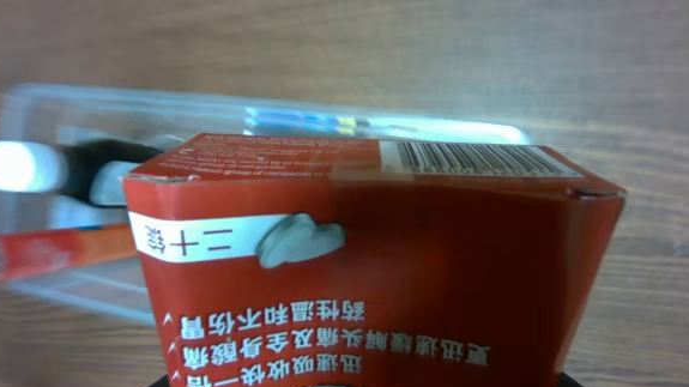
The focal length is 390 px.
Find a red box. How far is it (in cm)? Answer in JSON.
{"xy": [367, 288], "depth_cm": 5.9}
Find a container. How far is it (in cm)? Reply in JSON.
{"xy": [55, 108], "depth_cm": 35.5}
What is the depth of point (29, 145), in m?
0.224
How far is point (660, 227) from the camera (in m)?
0.253
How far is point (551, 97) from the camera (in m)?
0.265
